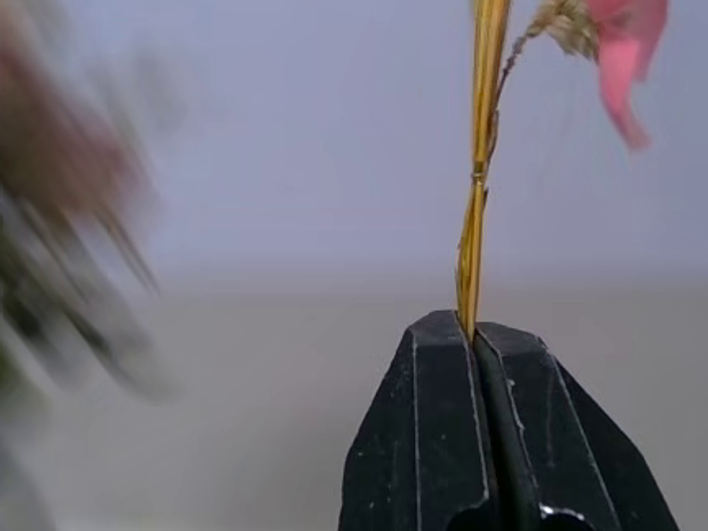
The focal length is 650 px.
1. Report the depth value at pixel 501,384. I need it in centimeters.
7.3 centimeters.
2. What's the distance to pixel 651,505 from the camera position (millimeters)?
61 millimeters.
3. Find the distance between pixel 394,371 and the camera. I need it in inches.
3.2 inches.
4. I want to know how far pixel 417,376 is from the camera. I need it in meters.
0.075 meters.
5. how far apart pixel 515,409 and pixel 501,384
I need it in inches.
0.2 inches.
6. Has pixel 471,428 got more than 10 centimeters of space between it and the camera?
No.
